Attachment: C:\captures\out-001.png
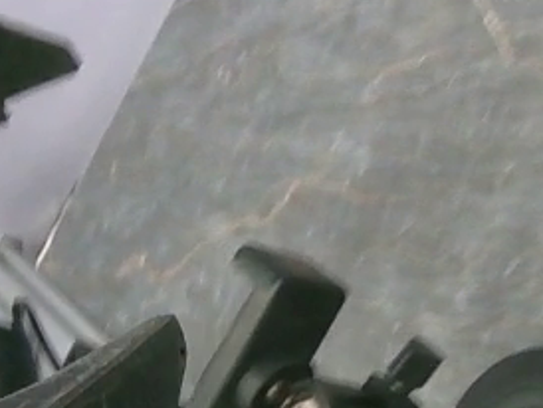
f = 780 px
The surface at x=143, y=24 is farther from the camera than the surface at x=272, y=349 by 58.5 centimetres.
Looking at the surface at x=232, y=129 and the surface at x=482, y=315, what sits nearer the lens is the surface at x=482, y=315.
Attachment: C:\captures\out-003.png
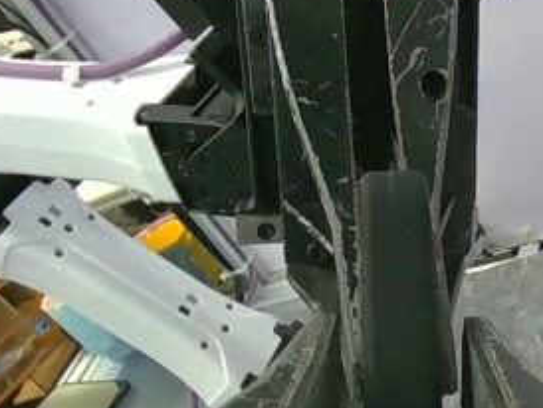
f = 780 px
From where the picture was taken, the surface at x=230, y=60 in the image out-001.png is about 65.3 centimetres away.
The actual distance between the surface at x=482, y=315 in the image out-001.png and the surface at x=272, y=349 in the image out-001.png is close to 19.0 centimetres.
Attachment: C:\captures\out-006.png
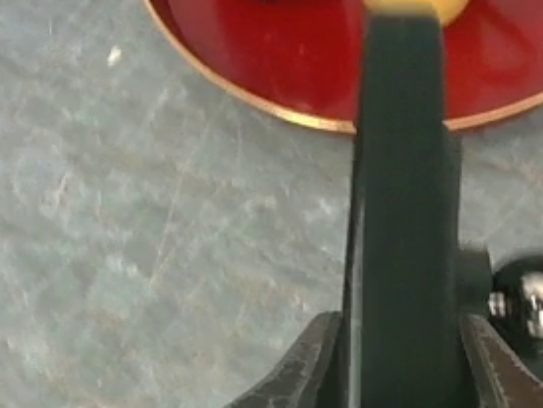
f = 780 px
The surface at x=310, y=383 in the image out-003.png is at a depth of 11.0 centimetres.
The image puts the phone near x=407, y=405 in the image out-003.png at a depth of 11.3 centimetres.
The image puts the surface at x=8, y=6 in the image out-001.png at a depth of 75.7 centimetres.
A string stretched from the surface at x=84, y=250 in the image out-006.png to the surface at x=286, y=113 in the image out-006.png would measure 11.9 centimetres.
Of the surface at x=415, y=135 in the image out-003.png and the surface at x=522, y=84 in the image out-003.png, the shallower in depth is the surface at x=415, y=135 in the image out-003.png.
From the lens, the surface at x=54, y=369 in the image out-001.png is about 66.6 centimetres away.
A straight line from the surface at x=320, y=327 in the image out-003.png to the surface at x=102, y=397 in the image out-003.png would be 86.3 centimetres long.
